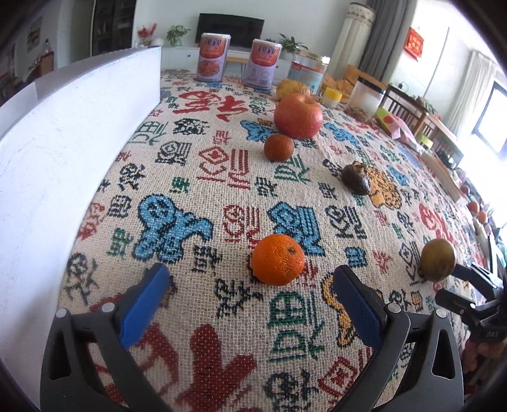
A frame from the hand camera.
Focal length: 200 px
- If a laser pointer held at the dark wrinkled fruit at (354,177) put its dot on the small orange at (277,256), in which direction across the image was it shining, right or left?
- Left
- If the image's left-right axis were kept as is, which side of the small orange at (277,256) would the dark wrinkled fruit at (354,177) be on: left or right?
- Right
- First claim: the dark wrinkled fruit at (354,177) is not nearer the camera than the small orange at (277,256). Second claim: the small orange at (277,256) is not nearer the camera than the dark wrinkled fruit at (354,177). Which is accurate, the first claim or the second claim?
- The first claim
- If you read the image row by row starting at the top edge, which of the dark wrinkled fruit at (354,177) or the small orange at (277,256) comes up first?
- The dark wrinkled fruit
